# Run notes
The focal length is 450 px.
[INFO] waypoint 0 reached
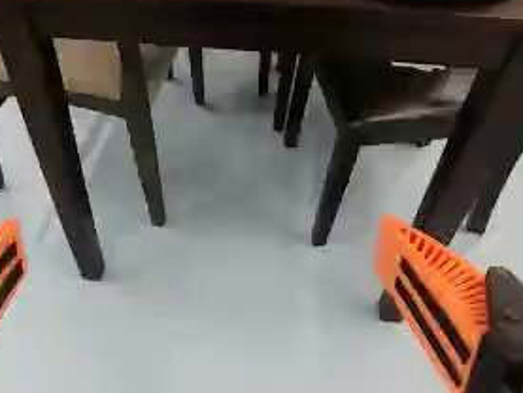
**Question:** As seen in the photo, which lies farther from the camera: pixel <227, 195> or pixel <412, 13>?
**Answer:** pixel <227, 195>

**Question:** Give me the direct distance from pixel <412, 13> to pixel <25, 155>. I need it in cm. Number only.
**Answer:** 116.2

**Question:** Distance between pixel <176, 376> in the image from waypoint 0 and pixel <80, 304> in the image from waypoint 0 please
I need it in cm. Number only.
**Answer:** 26.7

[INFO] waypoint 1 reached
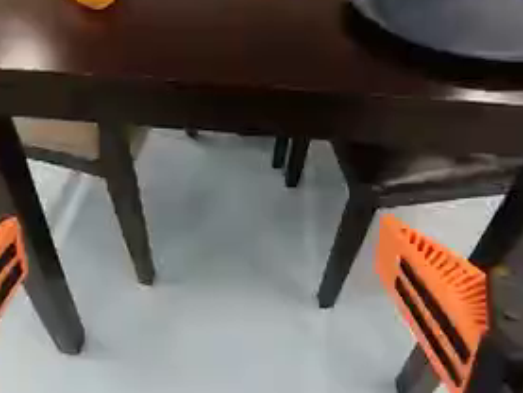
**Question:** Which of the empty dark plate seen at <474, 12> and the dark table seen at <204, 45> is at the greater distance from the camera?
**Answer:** empty dark plate

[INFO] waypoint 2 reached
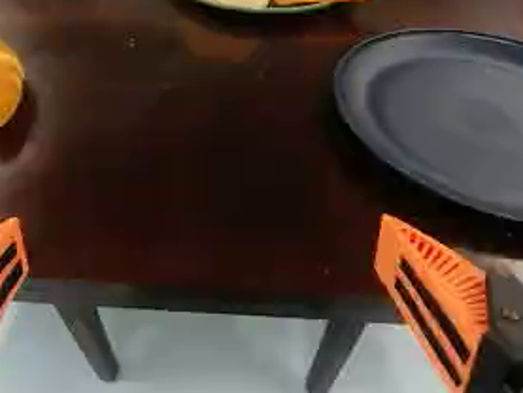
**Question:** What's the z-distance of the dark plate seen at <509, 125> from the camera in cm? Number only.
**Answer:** 39.7

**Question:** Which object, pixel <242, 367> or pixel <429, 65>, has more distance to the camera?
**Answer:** pixel <242, 367>

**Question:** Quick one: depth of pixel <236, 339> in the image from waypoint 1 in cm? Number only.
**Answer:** 97.9

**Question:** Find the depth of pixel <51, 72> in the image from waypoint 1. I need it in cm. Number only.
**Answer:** 39.2

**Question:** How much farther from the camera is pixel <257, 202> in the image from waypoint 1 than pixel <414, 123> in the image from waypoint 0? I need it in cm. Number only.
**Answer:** 34.2

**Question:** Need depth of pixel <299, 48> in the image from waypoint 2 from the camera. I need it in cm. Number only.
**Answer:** 46.5

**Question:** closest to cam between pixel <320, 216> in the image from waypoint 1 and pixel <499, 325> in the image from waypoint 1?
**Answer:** pixel <499, 325> in the image from waypoint 1

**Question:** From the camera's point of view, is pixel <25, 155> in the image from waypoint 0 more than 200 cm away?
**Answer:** no

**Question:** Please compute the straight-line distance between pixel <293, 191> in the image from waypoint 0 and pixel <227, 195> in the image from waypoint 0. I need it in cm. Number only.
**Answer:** 18.2

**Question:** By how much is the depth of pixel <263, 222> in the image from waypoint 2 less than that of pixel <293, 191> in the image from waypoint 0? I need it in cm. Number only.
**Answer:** 95.9

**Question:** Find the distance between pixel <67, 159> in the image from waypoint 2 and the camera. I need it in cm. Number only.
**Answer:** 32.9

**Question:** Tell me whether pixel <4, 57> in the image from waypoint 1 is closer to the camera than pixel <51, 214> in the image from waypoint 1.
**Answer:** yes

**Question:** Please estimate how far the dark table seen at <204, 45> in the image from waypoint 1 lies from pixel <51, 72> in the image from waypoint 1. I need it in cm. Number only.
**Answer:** 15.2

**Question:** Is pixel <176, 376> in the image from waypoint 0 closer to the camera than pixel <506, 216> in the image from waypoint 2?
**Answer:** no

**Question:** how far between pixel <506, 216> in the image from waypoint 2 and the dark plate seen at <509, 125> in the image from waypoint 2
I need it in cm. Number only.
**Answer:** 12.3

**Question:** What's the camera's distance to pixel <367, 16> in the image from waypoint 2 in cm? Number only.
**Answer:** 52.5

